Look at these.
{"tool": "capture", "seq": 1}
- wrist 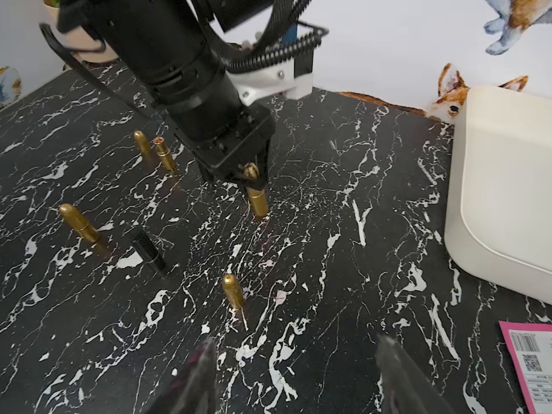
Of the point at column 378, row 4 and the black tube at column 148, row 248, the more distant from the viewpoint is the point at column 378, row 4.
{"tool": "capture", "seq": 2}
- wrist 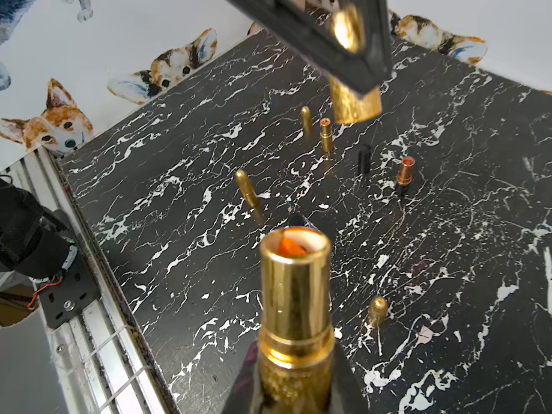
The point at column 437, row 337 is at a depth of 31.4 cm.
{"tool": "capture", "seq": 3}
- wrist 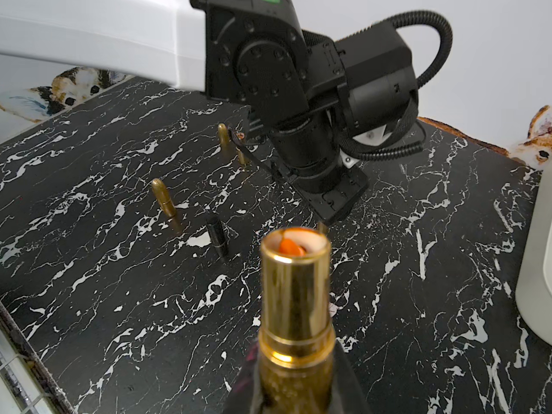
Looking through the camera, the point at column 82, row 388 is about 35.1 cm away.
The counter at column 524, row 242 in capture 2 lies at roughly 33.9 cm from the camera.
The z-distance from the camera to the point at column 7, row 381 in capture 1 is 35.2 cm.
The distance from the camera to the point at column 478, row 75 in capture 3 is 49.6 cm.
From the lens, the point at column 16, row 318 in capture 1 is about 38.9 cm away.
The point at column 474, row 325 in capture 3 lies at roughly 35.4 cm from the camera.
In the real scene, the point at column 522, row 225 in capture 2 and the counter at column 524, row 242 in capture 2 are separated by 2.2 cm, point to point.
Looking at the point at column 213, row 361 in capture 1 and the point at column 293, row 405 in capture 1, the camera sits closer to the point at column 213, row 361 in capture 1.
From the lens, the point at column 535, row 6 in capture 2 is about 40.6 cm away.
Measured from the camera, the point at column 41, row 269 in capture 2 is 43.5 cm away.
